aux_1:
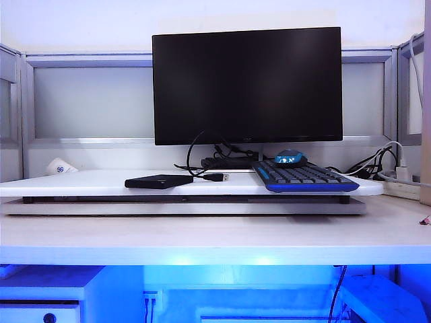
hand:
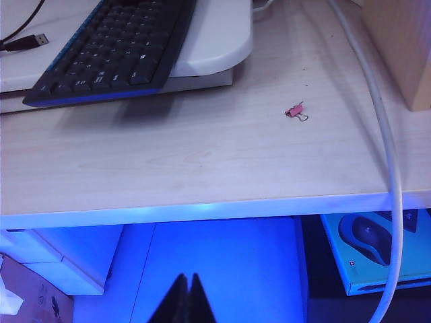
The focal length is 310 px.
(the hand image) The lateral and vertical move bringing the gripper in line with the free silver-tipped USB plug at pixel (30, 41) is 10.0 inches left and 0.1 inches up.
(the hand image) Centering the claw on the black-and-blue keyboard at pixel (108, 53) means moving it 4.3 inches left and 0.4 inches up.
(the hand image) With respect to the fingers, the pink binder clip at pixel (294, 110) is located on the right.
